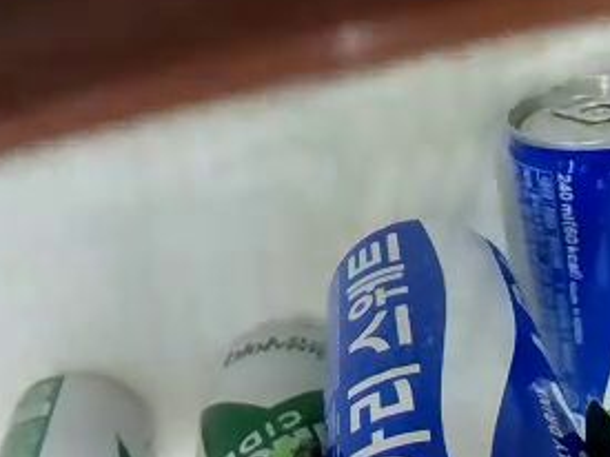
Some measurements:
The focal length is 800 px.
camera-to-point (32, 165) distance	231 millimeters
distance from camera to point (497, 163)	232 millimeters
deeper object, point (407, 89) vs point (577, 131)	Point (407, 89)
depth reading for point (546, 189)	195 millimeters
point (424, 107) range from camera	225 millimeters
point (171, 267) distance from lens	245 millimeters
